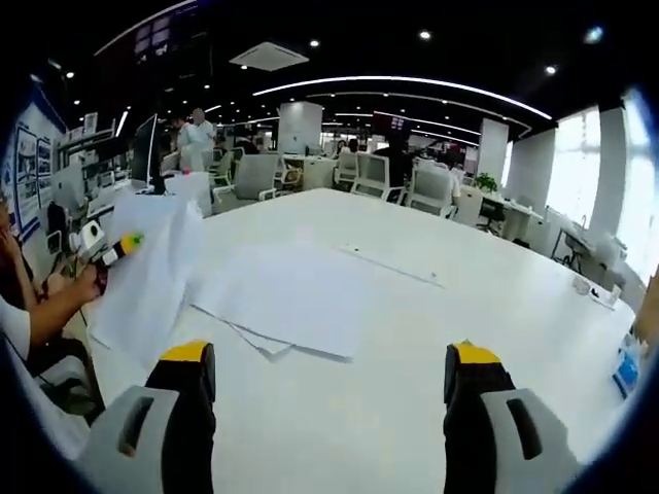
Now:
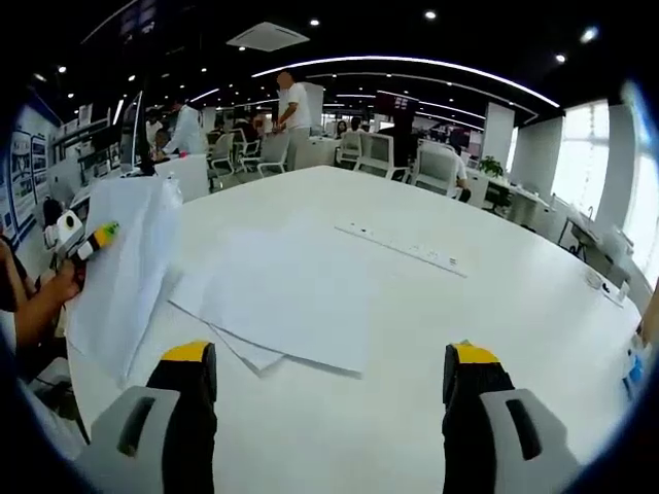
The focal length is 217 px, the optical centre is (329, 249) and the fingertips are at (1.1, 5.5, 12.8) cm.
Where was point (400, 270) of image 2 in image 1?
[391, 283]
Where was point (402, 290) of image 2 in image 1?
[392, 300]
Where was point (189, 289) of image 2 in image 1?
[210, 293]
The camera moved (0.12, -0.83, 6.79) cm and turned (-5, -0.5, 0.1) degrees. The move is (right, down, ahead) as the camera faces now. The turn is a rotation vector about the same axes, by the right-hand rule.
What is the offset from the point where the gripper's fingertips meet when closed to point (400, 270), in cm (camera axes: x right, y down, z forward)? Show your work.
Same point in image 1: (391, 283)
Lens distortion: too large to triangulate
Depth ≈ 35.3 cm
Right of the camera ≈ 11.9 cm
Down from the camera ≈ 3.4 cm
From the fingertips = (right, down, depth) - fingertips = (11.9, 3.4, 35.3) - (1.1, 5.5, 12.8) = (10.8, -2.1, 22.5) cm
Between the fingers? no
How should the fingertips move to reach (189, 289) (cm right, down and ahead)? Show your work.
Same point in image 1: (210, 293)
Lens distortion: too large to triangulate
Depth ≈ 26.7 cm
Right of the camera ≈ -20.5 cm
Down from the camera ≈ 5.8 cm
From the fingertips = (right, down, depth) - fingertips = (-20.5, 5.8, 26.7) - (1.1, 5.5, 12.8) = (-21.6, 0.3, 13.9) cm
Between the fingers? no
